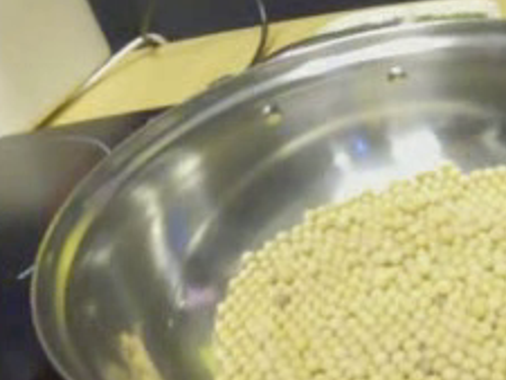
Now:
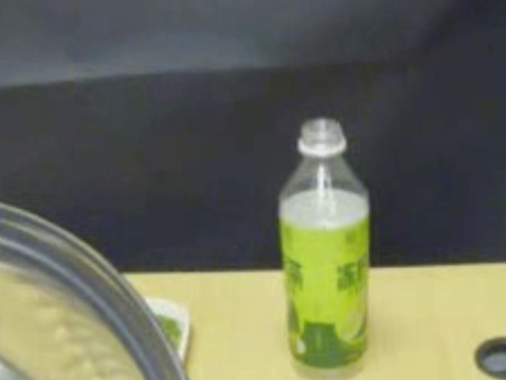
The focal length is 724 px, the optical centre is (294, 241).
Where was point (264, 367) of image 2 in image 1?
out of view
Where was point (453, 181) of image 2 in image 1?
out of view
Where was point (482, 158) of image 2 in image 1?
out of view
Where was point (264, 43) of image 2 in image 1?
out of view
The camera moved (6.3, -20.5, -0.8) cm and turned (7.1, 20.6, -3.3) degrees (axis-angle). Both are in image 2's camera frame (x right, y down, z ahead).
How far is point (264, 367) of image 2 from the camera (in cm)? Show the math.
In image 1: out of view, so can't triangulate
Depth by eye ≈ 56.0 cm
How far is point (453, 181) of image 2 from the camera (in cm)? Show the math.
In image 1: out of view, so can't triangulate
Depth by eye ≈ 76.9 cm
